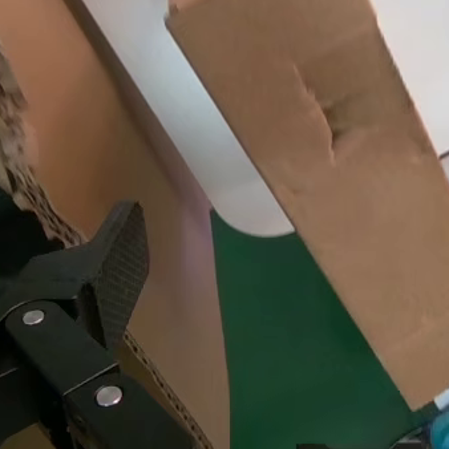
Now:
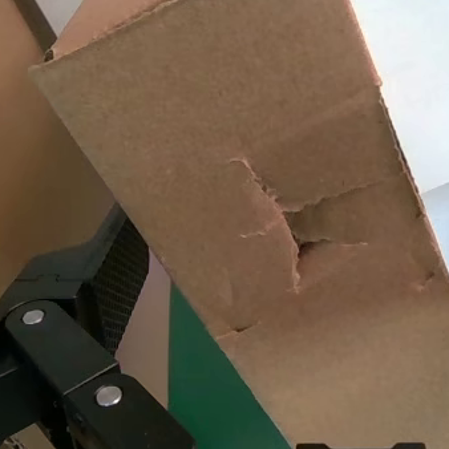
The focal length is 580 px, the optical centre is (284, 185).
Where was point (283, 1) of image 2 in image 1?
out of view
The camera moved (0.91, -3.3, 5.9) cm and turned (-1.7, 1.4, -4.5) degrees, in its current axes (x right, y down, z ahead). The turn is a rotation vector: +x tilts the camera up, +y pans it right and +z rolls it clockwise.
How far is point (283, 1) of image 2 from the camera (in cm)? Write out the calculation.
In image 1: out of view, so can't triangulate
Estimated depth ≈ 9.5 cm
